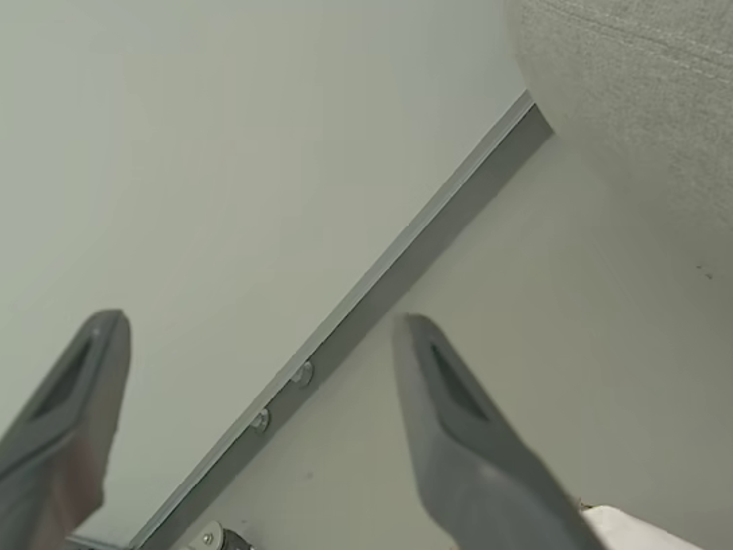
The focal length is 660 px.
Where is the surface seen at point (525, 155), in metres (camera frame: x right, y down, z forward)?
(0.185, -0.142, 0.850)

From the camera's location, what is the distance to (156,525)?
98.2cm

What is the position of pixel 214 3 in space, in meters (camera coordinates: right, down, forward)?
(-0.145, -0.260, 0.632)

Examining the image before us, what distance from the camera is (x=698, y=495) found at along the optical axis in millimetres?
532

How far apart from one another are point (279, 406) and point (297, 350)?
18.3cm

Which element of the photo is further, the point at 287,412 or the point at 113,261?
the point at 287,412

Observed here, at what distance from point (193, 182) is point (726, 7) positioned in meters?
0.552

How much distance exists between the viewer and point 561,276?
73.1cm

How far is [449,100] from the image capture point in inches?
29.74

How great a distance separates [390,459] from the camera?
784 millimetres

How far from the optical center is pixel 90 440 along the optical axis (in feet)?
0.267

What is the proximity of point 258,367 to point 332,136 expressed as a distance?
322mm

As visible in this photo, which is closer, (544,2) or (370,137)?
(544,2)

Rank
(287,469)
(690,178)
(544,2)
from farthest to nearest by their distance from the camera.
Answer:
(287,469), (544,2), (690,178)

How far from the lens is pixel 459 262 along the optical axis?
0.862 meters

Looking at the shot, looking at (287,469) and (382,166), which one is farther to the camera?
(287,469)

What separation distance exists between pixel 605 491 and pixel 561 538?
0.566m

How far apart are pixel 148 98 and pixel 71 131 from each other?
0.284ft

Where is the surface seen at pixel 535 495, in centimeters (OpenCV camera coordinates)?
(1.8, 2.4, 7.5)

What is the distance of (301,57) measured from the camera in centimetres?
68.2

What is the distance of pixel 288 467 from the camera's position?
930 mm

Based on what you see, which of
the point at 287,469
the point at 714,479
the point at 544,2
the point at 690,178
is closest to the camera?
the point at 690,178

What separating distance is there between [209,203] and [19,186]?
20.6 centimetres
